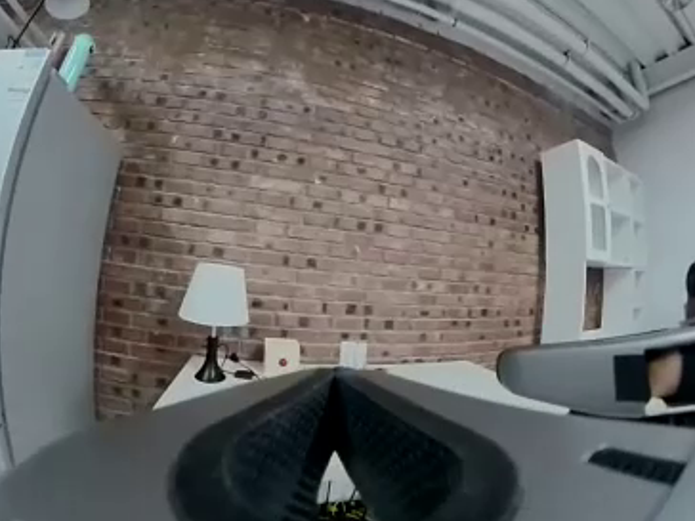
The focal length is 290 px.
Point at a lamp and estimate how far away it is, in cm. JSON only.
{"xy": [216, 298], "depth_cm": 72.5}
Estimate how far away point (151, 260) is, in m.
0.917
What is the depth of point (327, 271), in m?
1.077
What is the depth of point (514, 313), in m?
1.294
